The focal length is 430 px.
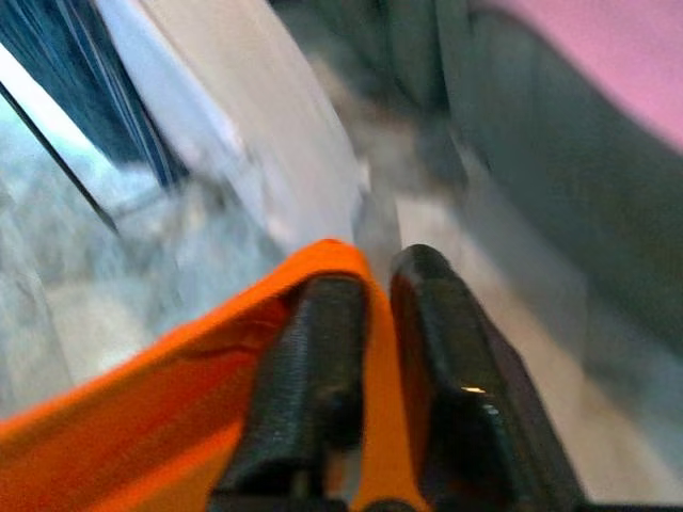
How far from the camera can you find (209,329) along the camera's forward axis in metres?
0.091

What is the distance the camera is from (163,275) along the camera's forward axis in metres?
1.025

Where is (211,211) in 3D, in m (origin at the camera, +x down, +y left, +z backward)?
(-0.102, 0.331, -1.106)

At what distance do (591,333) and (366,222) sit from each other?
1.617ft

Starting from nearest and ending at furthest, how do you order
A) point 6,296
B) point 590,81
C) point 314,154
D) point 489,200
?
point 590,81 < point 314,154 < point 489,200 < point 6,296

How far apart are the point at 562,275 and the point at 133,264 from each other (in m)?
0.975

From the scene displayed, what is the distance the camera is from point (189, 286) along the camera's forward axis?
0.987m

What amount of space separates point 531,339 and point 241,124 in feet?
2.093

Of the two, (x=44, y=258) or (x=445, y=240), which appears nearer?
(x=445, y=240)

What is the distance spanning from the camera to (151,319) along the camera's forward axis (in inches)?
37.84

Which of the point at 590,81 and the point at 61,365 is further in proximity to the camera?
the point at 61,365

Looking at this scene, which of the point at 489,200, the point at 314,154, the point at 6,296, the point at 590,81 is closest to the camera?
the point at 590,81

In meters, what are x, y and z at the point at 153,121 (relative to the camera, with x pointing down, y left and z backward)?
(-0.149, 0.215, -0.492)

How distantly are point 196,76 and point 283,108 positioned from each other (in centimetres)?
17.4

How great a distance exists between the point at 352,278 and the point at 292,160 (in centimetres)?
63.6

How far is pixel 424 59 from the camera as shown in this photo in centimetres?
90.6

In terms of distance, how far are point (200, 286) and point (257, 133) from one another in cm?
48.5

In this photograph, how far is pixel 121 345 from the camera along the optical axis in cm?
94.2

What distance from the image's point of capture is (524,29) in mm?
563

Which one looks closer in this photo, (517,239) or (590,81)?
(590,81)

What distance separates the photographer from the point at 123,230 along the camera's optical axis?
1.149 metres

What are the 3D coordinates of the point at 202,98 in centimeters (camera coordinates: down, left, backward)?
(-18.8, 17.1, -52.9)

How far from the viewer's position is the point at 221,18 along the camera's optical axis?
57.0 centimetres
